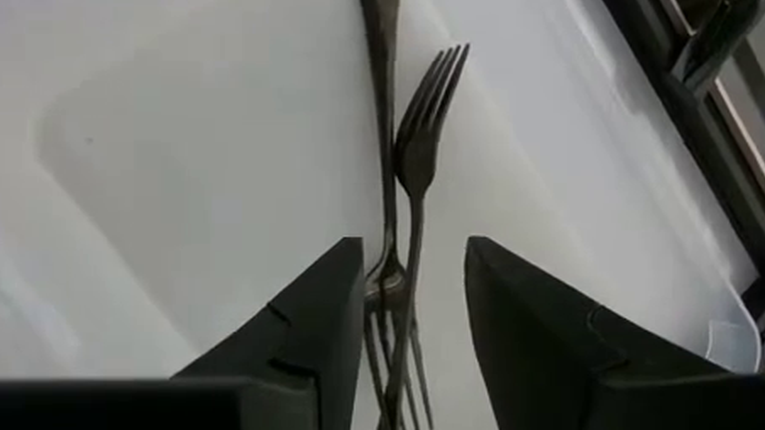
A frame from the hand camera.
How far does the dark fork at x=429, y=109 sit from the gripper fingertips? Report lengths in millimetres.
146 millimetres.

